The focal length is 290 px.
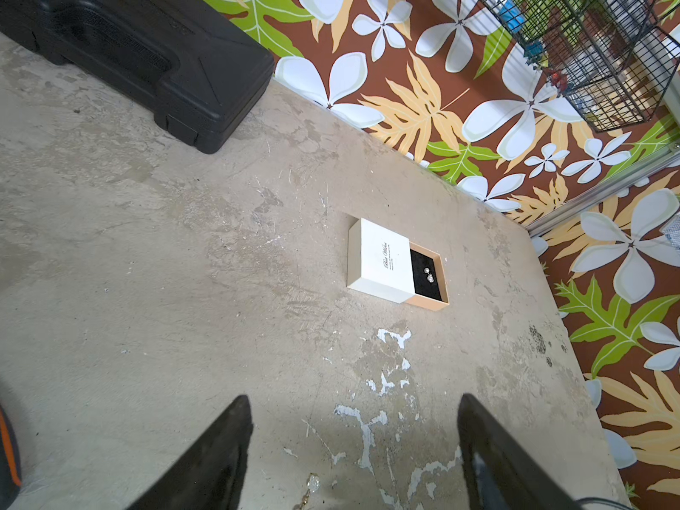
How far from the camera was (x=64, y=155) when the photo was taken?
0.943ft

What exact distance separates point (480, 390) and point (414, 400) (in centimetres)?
14.3

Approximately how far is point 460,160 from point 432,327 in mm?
432

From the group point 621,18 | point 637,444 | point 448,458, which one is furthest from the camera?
point 637,444

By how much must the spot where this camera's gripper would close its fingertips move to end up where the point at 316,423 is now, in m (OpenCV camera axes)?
(-0.029, 0.110, 0.198)

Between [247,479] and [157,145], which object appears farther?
[157,145]

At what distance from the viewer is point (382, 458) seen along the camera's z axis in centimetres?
31.1

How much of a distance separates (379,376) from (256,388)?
0.489 feet

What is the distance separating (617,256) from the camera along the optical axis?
674mm

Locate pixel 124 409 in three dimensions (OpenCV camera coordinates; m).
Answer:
(-0.163, 0.110, 0.231)

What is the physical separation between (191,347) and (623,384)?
86.8 centimetres

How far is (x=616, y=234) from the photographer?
688 millimetres

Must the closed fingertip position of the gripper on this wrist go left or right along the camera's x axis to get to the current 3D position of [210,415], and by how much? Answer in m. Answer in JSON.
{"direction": "left", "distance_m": 0.116}

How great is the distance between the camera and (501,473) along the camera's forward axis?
0.221 ft

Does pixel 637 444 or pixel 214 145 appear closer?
pixel 214 145

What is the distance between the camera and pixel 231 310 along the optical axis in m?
0.301

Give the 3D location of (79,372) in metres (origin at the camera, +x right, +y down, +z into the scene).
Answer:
(-0.193, 0.082, 0.228)

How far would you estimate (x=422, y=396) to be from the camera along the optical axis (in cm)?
37.1

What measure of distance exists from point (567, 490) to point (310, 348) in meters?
0.482

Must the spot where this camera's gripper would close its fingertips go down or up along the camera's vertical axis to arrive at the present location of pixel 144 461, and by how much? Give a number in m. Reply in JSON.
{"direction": "down", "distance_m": 0.094}

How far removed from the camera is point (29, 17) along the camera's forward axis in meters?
0.282

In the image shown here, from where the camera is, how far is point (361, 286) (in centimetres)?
38.0

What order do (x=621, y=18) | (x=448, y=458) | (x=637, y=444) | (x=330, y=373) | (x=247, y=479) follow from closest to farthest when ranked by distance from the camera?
1. (x=247, y=479)
2. (x=330, y=373)
3. (x=448, y=458)
4. (x=621, y=18)
5. (x=637, y=444)

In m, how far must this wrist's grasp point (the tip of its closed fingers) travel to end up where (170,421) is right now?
0.216

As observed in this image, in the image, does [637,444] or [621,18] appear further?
[637,444]

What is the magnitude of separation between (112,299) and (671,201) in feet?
3.405

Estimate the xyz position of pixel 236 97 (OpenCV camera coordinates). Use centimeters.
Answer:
(-12.2, -17.7, 34.9)
